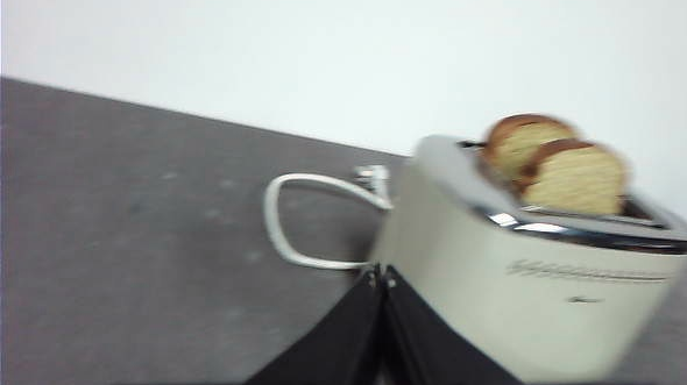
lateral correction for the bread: Right: 153 millimeters
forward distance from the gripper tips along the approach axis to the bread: 279 millimeters
